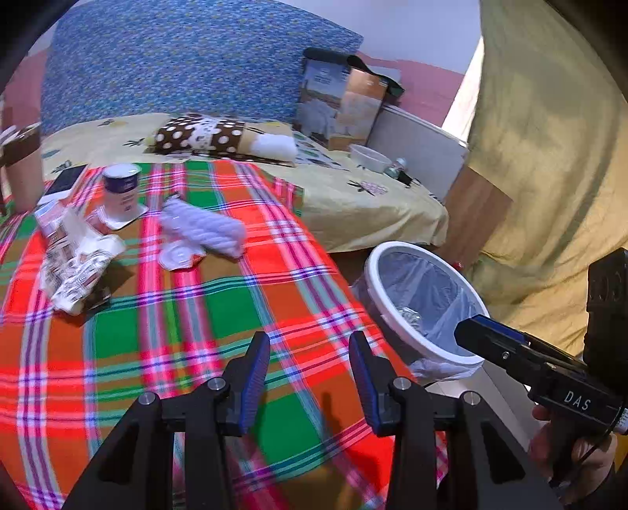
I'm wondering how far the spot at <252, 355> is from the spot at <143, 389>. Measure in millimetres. 105 millimetres
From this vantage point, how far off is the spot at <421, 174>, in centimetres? 110 centimetres
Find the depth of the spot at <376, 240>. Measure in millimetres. 858 millimetres
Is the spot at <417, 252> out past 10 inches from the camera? yep
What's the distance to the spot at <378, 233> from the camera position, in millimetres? 845 millimetres
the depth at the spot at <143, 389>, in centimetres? 12 centimetres
